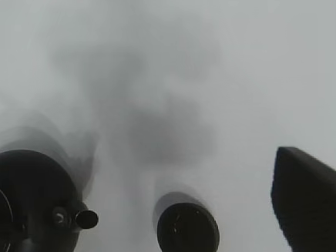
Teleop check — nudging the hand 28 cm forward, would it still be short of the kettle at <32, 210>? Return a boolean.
false
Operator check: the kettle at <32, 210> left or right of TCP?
left
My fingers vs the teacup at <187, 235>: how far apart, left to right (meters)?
right by 0.060
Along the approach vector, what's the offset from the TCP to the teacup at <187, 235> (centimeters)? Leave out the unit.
15.7
